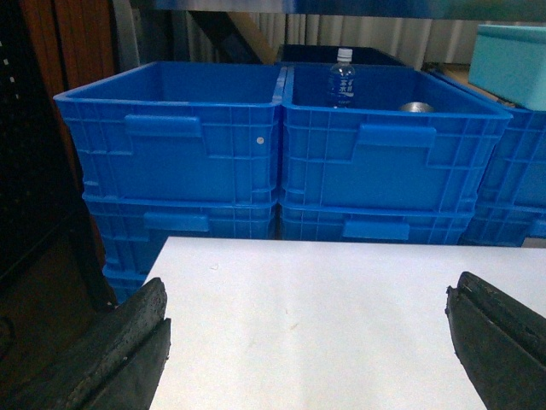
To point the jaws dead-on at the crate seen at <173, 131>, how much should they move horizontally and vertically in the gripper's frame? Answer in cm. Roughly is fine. left 15, down 8
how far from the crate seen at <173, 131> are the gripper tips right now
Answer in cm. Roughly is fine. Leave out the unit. 42
